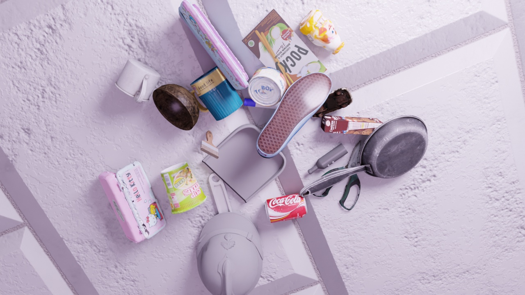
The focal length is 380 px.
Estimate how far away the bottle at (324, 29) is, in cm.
86.2
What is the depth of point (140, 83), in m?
0.82
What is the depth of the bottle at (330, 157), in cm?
97.3
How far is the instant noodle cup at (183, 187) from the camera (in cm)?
95.1
